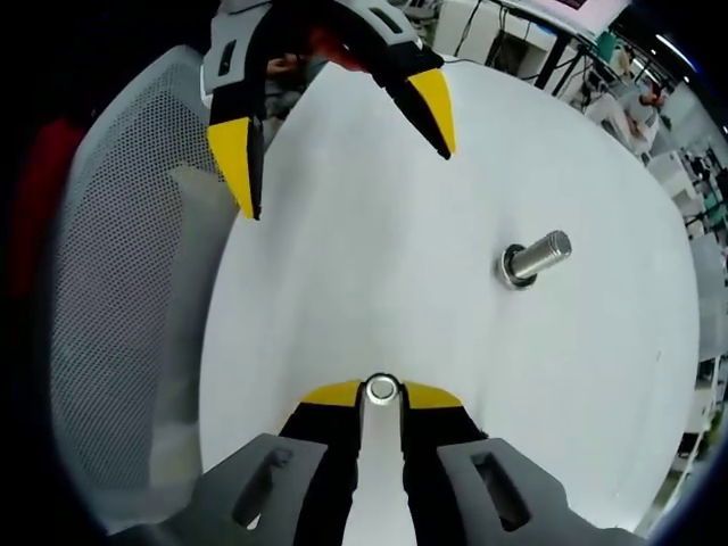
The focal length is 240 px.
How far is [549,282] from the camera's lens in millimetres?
172

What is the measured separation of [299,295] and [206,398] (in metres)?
0.12

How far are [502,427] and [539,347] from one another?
0.234 feet

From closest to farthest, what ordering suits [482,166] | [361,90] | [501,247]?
[501,247]
[482,166]
[361,90]

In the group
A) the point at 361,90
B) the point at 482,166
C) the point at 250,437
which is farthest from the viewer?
the point at 361,90

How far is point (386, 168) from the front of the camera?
19.5 centimetres

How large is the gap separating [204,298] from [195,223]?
0.07m

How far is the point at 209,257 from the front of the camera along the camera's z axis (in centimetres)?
19.4

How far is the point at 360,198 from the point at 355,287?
0.07 m

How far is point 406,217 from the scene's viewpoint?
0.601ft

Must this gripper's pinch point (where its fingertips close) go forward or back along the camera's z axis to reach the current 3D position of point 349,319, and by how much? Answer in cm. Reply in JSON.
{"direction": "forward", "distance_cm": 3.8}

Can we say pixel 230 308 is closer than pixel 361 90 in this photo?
Yes

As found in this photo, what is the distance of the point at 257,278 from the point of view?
0.559ft

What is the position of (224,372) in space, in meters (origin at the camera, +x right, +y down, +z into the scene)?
(-0.115, 0.073, 0.151)

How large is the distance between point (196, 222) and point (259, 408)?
0.17m

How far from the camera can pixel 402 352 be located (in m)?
0.16

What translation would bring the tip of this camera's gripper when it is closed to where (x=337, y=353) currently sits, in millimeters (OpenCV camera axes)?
(-28, -11, 32)

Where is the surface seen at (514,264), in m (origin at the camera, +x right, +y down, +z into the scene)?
(0.103, -0.010, 0.153)

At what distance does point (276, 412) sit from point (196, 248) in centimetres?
16.0

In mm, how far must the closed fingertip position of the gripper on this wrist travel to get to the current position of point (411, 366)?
38

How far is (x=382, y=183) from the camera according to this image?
0.627 feet

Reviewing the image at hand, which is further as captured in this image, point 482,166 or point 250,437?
point 482,166

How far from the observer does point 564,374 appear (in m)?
0.15

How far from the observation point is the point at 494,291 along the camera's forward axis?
0.555 ft

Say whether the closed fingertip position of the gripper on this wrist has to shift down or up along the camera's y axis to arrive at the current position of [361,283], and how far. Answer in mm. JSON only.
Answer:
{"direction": "up", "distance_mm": 58}

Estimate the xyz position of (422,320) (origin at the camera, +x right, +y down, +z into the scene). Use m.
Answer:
(0.035, 0.029, 0.164)

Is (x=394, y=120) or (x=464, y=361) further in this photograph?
(x=394, y=120)
